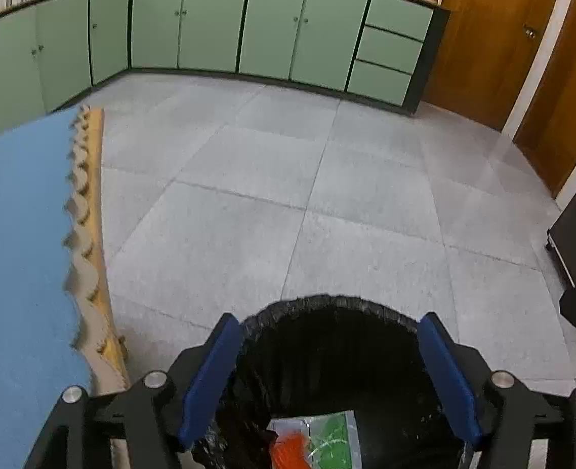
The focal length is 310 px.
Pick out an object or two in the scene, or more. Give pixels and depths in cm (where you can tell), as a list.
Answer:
- orange foam net (295,459)
- blue-covered table (14,263)
- black liner (328,310): 41.7 cm

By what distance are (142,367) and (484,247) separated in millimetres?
1150

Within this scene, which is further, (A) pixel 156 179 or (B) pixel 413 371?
(A) pixel 156 179

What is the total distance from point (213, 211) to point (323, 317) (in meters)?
0.63

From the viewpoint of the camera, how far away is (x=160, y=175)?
1.06 meters

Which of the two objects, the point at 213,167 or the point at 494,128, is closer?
the point at 213,167

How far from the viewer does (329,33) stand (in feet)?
5.08

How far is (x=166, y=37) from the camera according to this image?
1.74m

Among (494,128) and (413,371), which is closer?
(413,371)

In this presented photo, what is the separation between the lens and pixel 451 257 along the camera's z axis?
36.57 inches

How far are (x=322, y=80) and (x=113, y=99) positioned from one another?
4.312 feet

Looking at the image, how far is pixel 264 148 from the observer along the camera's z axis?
4.150 ft

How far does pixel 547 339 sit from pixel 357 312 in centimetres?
82.6

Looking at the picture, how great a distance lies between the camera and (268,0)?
4.838 feet

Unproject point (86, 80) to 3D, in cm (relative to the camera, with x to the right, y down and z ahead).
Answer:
(-137.2, -100.0, 155.6)

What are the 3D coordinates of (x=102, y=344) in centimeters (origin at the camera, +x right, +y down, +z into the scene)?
(-9.7, 5.4, 13.1)

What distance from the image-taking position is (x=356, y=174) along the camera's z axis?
120.1cm

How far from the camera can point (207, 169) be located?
1110 mm
